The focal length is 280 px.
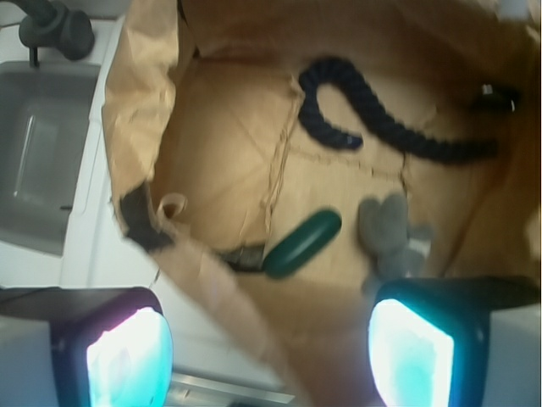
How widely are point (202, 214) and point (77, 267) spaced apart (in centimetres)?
12.0

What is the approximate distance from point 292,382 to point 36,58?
35.2cm

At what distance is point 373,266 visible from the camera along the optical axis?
0.221 metres

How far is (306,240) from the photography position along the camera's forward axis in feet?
0.683

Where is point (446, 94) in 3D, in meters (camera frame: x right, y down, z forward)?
(0.156, -0.093, 0.219)

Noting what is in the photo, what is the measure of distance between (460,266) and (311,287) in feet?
0.362

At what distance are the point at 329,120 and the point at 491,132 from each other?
0.128 meters

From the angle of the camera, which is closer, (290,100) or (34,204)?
(290,100)

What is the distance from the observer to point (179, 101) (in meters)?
0.228

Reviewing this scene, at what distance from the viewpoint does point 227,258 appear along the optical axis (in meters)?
0.215

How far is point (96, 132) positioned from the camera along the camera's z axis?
0.237 m

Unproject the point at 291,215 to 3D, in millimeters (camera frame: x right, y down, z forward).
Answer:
(27, 7, 226)

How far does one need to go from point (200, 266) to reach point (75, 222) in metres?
0.189

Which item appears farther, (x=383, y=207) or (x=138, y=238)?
(x=383, y=207)

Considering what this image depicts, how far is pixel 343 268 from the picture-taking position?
222mm

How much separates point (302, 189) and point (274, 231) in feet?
0.135

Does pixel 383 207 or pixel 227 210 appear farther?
pixel 227 210

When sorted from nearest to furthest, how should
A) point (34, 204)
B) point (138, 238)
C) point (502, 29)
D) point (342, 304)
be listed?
point (138, 238) < point (502, 29) < point (342, 304) < point (34, 204)

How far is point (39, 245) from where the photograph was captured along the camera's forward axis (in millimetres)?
253

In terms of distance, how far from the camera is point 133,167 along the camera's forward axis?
0.112m

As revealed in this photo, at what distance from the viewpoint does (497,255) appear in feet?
0.524

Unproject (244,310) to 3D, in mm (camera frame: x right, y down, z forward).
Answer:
(-5, 38, 102)

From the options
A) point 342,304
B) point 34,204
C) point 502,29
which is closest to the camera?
point 502,29
